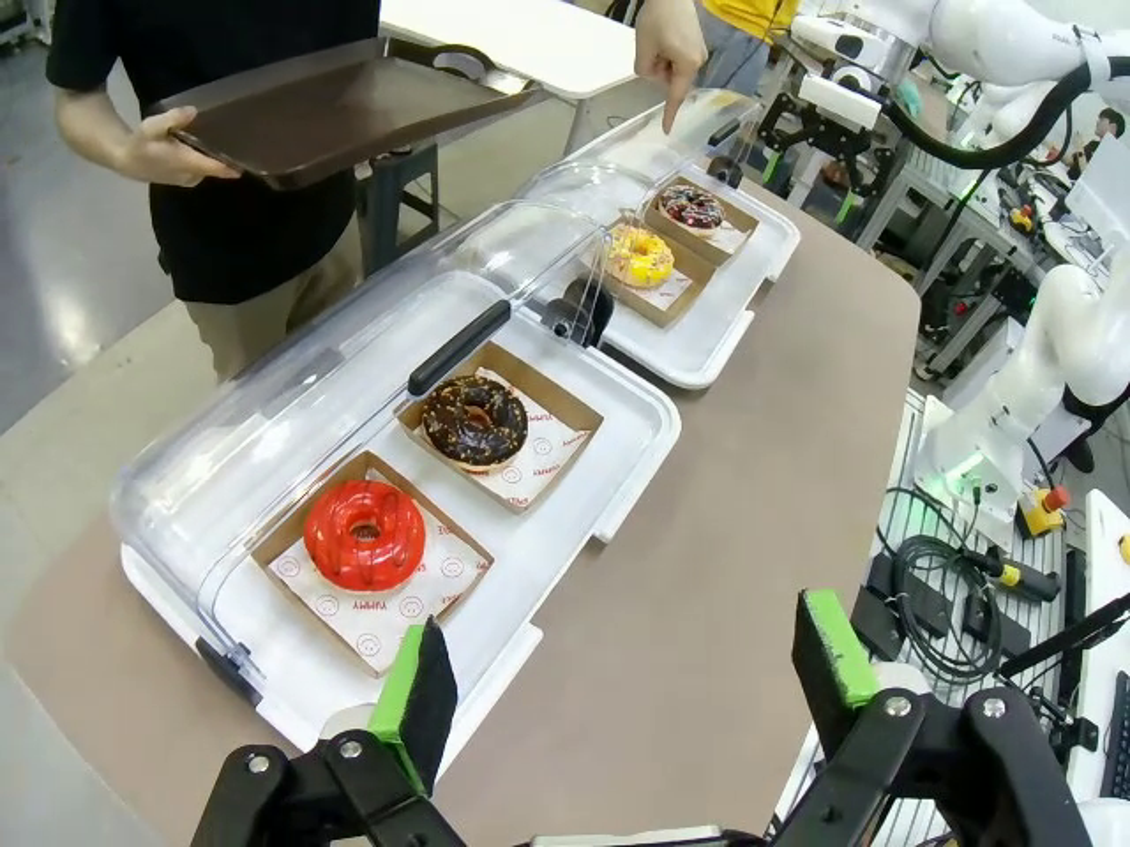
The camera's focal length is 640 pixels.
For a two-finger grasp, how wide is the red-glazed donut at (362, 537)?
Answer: The real-world width of the red-glazed donut at (362, 537) is close to 9.5 centimeters.
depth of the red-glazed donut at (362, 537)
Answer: From where the picture was taken, the red-glazed donut at (362, 537) is about 48.8 centimeters away.
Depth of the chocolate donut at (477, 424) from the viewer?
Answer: The distance between the lens and the chocolate donut at (477, 424) is 58.7 centimeters.
